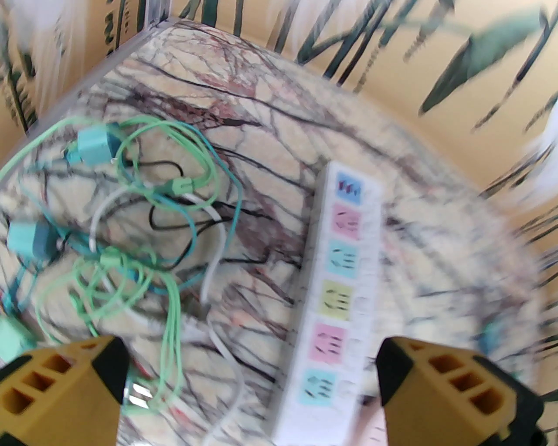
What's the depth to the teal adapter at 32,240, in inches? 7.2 in
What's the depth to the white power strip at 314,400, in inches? 8.2 in
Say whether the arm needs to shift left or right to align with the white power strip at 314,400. right
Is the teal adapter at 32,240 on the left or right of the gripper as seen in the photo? left
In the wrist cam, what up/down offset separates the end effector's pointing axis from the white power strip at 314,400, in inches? down by 6.2 in
